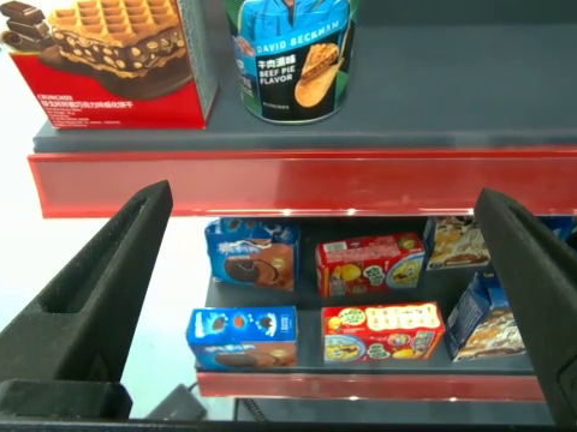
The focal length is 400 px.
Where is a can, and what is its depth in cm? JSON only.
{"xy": [290, 34], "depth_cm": 18.8}
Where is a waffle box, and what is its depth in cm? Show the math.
Pixel: (112, 59)
Endpoints: (16, 64), (210, 64)
Size in the image = 210 - 16 = 194 px
True size ~ 9.9 cm
Distance = focal length * true size / size in the image = 400 * 9.9 / 194 = 20.4 cm
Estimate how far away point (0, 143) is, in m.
1.655
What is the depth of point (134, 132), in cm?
22.6
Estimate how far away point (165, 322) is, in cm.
111.9
